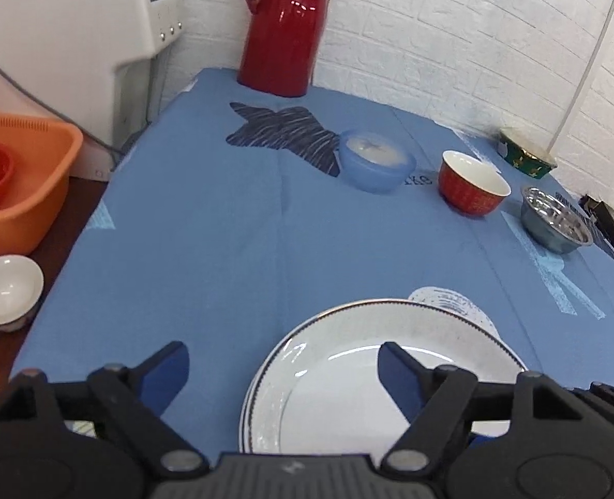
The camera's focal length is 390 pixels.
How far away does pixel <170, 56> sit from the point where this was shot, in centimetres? 71.3 centimetres.
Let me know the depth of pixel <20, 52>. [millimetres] 446 millimetres.
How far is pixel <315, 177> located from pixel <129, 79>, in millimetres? 416 millimetres.
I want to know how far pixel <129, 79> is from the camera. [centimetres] 59.3 centimetres.
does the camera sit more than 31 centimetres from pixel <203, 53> Yes.
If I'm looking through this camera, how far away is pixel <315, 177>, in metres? 0.460 metres.
